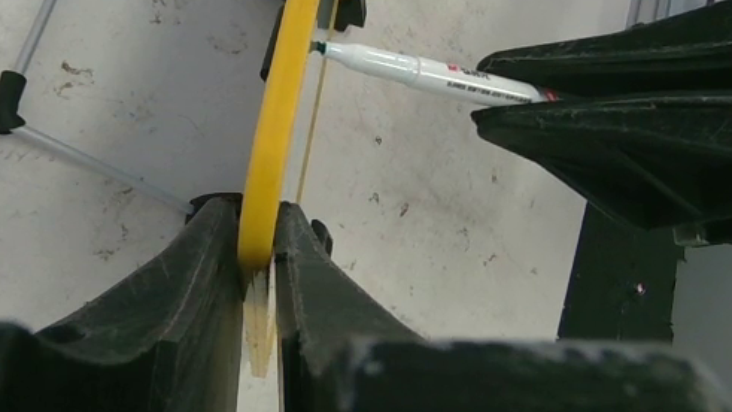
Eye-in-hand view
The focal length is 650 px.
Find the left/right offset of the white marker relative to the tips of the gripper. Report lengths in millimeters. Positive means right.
64
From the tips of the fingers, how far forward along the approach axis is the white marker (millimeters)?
56
